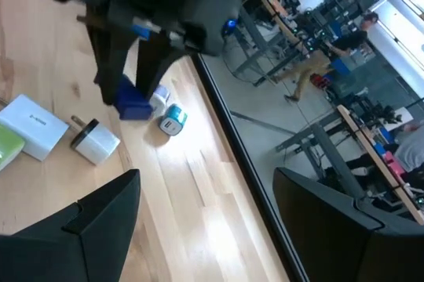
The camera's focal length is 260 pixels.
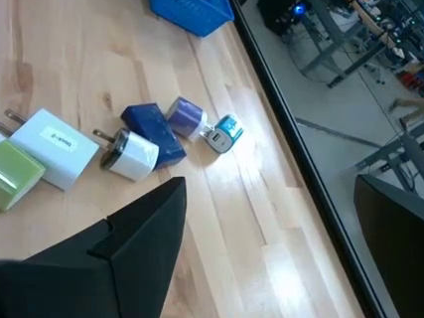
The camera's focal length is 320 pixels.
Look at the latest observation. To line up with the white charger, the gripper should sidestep left.
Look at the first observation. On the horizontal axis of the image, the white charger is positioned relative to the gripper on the left.
